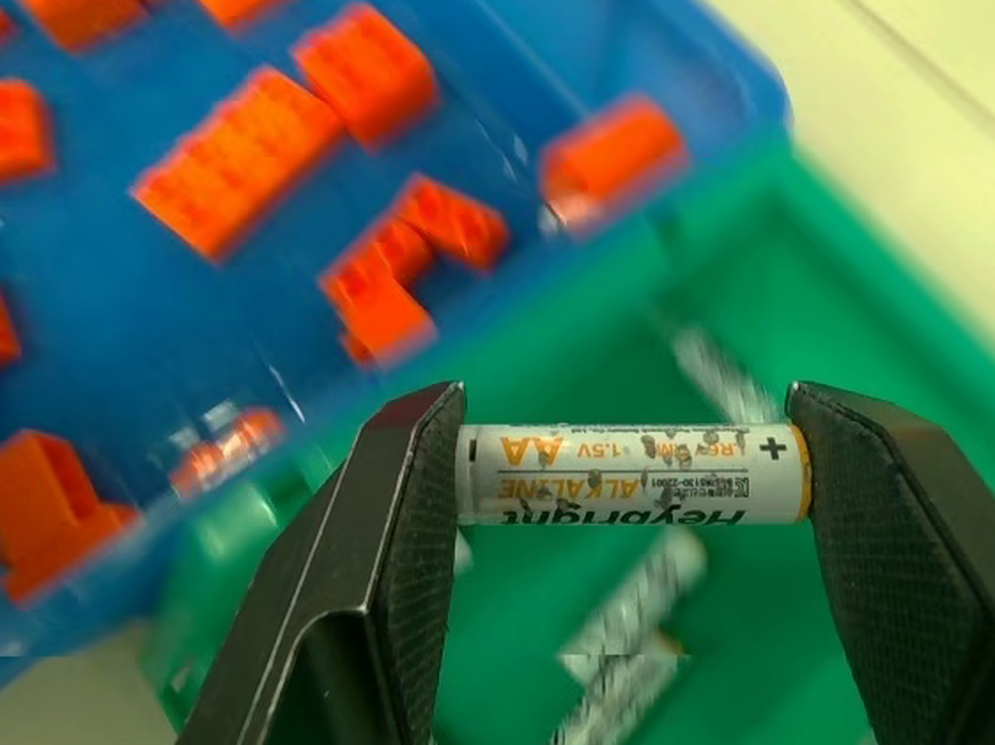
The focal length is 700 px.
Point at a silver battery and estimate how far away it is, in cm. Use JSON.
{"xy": [627, 683], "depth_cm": 17.0}
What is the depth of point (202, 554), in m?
0.132
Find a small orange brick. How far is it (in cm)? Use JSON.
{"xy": [6, 112], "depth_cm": 23.5}
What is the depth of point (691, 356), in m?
0.195
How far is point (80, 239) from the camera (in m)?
0.224
